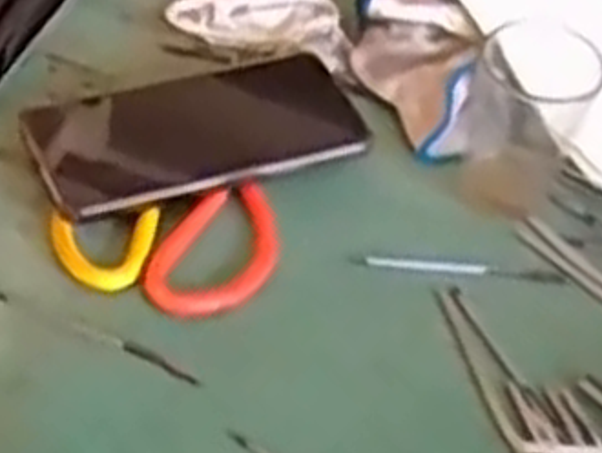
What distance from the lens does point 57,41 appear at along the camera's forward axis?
75.2cm

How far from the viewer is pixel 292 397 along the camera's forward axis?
596 mm

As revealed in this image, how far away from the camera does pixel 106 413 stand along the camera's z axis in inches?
22.78

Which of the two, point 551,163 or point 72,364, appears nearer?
point 72,364

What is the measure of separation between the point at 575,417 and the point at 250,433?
0.466 ft

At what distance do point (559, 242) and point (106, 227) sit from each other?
0.732 feet

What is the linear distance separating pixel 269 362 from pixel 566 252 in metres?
0.171

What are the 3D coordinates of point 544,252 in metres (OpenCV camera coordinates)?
(0.119, 0.013, 0.689)

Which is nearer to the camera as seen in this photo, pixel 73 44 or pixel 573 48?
pixel 573 48

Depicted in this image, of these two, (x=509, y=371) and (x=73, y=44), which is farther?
(x=73, y=44)

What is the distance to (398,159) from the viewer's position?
2.326 feet

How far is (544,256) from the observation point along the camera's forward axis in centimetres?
68.8

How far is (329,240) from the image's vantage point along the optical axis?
66.7cm

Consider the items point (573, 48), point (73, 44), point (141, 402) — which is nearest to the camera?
point (141, 402)

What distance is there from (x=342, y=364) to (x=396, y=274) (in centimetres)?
6.6

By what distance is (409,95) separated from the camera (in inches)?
29.24

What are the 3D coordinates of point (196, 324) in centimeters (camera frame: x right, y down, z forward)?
(-4.7, 4.4, 62.4)

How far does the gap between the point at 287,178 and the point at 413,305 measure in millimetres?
94

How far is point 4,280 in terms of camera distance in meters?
0.617

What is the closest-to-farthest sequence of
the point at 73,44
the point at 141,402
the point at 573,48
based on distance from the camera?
1. the point at 141,402
2. the point at 573,48
3. the point at 73,44

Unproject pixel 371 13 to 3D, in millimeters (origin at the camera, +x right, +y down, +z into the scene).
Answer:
(38, -115, 764)

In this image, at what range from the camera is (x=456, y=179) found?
2.316ft

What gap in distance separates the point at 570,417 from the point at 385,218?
138 mm
